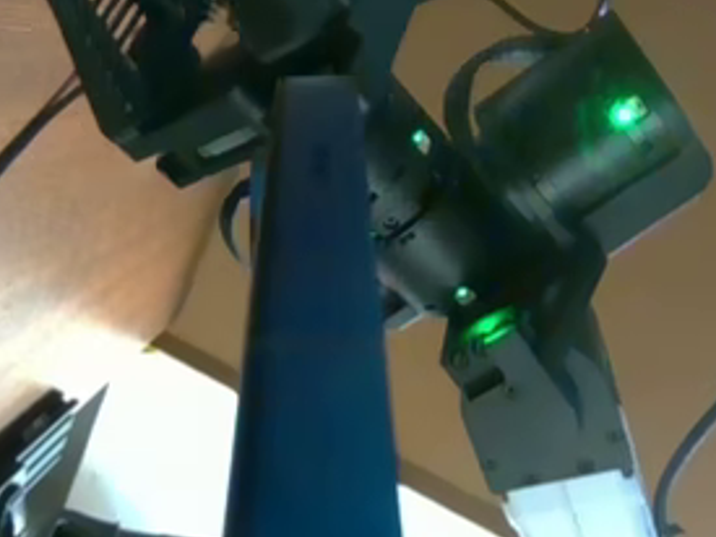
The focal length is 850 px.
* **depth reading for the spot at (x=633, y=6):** 80.9 cm
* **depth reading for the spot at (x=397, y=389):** 93.1 cm
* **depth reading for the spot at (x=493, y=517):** 93.0 cm
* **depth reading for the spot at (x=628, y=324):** 86.5 cm
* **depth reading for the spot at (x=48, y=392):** 62.4 cm
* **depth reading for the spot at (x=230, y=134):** 27.8 cm
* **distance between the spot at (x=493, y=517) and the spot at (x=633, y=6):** 54.1 cm
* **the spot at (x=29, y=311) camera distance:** 51.6 cm
